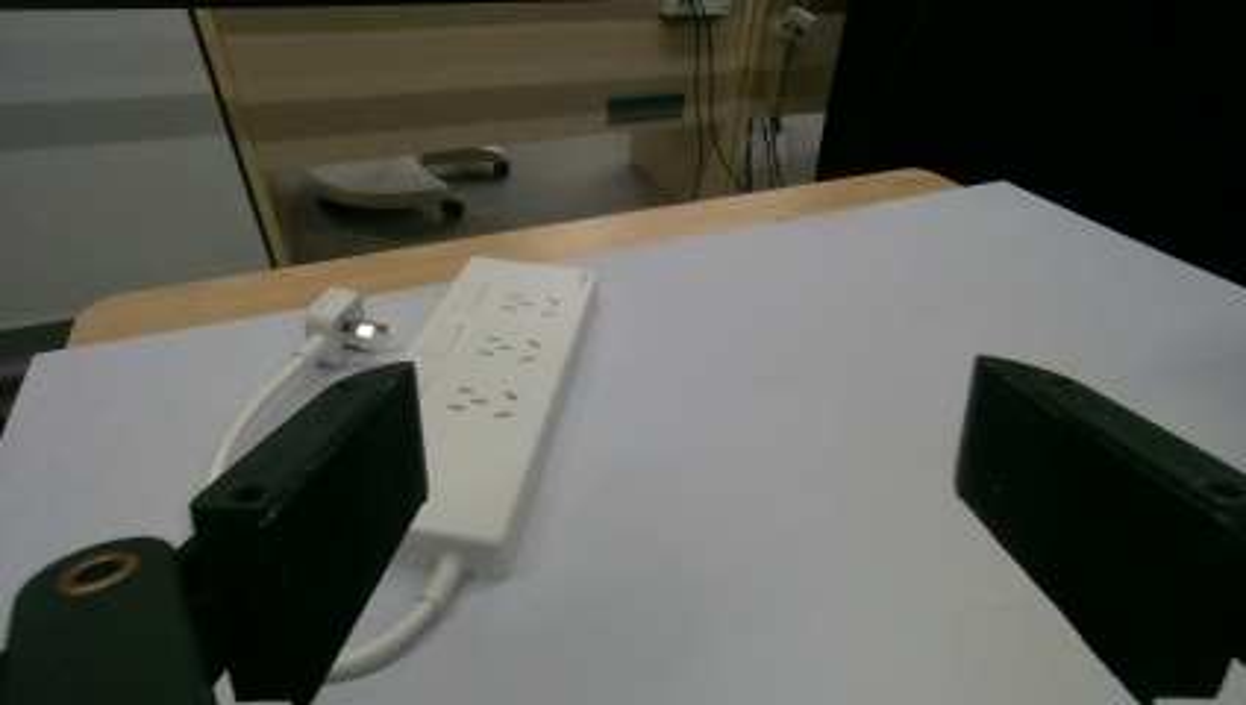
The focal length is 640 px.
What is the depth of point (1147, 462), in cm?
6.7
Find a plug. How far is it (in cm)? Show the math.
Pixel: (336, 321)
Opposite edges: (315, 302), (357, 348)
Size in the image = sqrt((357 - 315)**2 + (348 - 302)**2) = 62 px
True size ~ 3.3 cm
Depth = focal length * true size / size in the image = 640 * 3.3 / 62 = 34.1 cm
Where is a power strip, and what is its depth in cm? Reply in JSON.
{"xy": [495, 348], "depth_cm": 34.6}
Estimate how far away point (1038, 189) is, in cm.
117.3
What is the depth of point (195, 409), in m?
0.33
